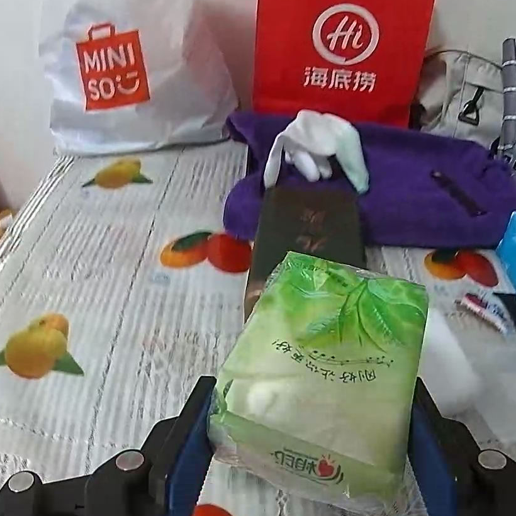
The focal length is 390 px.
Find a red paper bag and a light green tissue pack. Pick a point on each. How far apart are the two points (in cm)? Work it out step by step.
Red paper bag: at (342, 33), depth: about 41.6 cm
Light green tissue pack: at (323, 372), depth: about 10.2 cm
Gap in the image plane: about 34.8 cm
Depth gap = 41.6 - 10.2 = 31.4 cm
Distance = sqrt(gap in the image plane^2 + depth gap^2) = sqrt(34.8^2 + 31.4^2) = 46.9 cm
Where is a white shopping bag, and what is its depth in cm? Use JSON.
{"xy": [128, 58], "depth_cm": 32.8}
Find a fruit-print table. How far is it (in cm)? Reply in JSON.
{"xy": [84, 416], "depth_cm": 21.7}
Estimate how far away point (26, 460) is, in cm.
18.5
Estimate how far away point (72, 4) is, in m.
0.270
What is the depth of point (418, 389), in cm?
10.5
